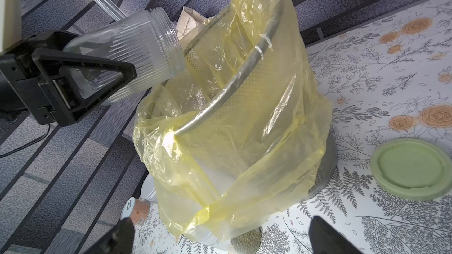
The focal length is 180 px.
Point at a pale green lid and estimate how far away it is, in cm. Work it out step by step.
Position in the image: (414, 173)
Endpoints: (412, 138), (412, 200)
Size in pixels = 200 - 138 = 62 px
True size ≈ 8.2 cm
Depth = focal length × true size / size in pixels = 180 × 8.2 / 62 = 23.8 cm
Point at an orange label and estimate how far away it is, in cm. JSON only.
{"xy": [137, 208], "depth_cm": 60.6}
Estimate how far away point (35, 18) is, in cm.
59.2
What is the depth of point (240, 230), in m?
0.187
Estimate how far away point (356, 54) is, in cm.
40.8
